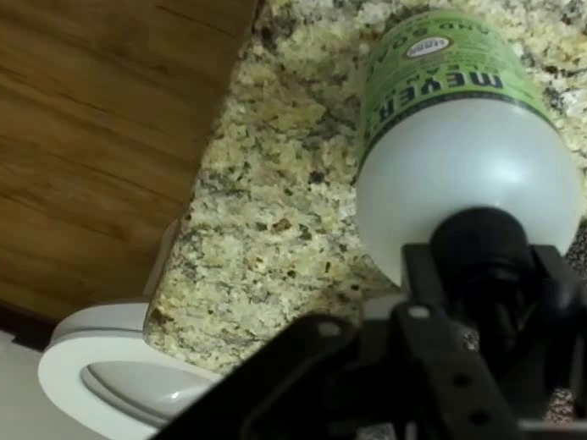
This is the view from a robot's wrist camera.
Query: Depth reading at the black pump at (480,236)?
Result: Roughly 160 mm from the viewpoint.
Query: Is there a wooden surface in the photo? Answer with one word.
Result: Yes
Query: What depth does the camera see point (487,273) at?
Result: The camera is 150 mm from point (487,273).
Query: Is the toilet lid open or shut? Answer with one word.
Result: Open
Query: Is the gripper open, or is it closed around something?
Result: It is closed around the black top of a bottle.
